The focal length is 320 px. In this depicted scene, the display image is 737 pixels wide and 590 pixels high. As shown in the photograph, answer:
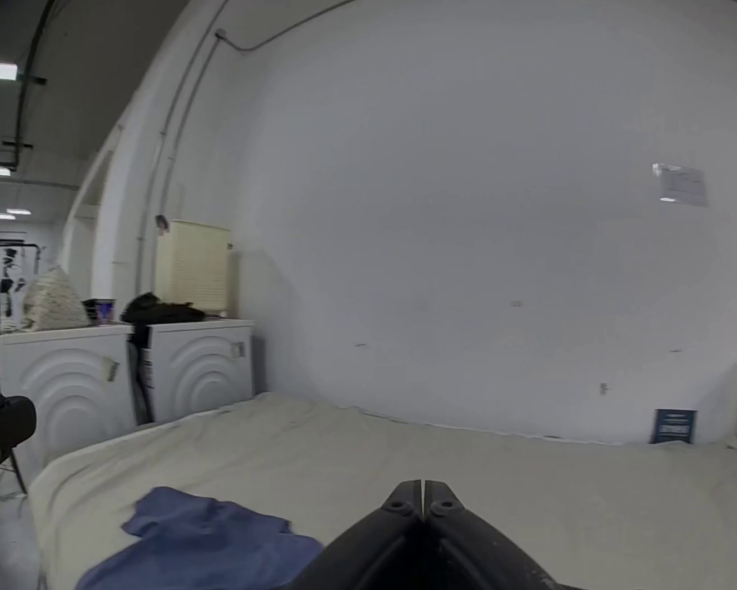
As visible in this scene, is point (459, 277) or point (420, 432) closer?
point (420, 432)

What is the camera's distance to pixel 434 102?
1.268 meters

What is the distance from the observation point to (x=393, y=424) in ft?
3.421

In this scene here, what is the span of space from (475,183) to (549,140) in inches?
13.97

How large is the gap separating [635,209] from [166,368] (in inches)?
74.91

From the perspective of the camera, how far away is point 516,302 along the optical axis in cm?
104.0

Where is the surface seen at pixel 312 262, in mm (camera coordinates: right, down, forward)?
(-277, -160, 1541)

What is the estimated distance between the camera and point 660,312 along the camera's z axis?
0.763 meters

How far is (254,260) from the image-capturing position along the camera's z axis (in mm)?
1777

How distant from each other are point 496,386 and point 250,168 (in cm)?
188.8

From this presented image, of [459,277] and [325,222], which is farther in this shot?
[325,222]

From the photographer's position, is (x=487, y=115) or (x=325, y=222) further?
(x=325, y=222)

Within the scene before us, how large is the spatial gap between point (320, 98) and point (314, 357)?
1.443 m

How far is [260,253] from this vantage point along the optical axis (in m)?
1.752

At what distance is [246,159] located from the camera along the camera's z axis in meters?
1.930

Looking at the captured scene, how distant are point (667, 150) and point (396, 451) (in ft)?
4.865

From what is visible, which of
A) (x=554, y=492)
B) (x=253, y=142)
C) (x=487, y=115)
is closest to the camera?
(x=554, y=492)

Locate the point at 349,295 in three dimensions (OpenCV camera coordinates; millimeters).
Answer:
(-83, -1, 1409)

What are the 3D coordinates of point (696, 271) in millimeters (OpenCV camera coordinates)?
(1128, -147, 695)

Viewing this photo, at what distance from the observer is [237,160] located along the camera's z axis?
198.3 cm

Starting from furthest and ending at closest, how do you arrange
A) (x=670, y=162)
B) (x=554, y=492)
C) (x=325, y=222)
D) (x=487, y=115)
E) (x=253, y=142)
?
(x=253, y=142), (x=325, y=222), (x=487, y=115), (x=670, y=162), (x=554, y=492)

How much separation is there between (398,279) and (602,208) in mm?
842

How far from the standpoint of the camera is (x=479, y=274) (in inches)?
43.97
